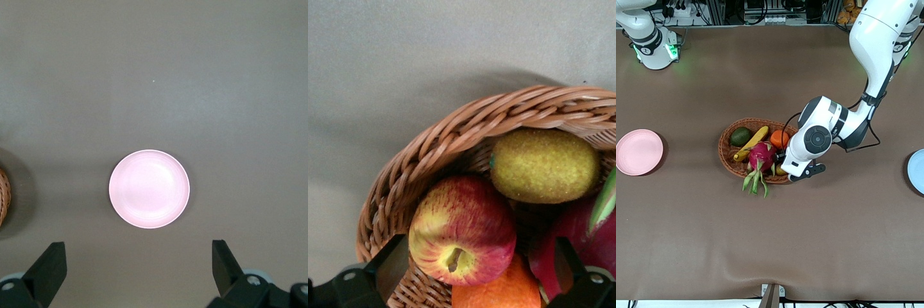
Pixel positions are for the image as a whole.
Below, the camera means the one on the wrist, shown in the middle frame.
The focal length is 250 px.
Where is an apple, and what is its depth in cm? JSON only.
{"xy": [461, 229], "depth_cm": 14.2}
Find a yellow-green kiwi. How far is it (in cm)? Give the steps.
Location: (544, 165)
Opposite edges: (489, 166), (599, 166)
Apparent size = 599 − 489 = 110 px
Real size ≈ 6.4 cm
Depth = focal length × real size / apparent size = 250 × 6.4 / 110 = 14.5 cm
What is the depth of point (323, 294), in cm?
10.0
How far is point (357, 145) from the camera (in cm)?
19.4
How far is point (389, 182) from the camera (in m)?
0.135
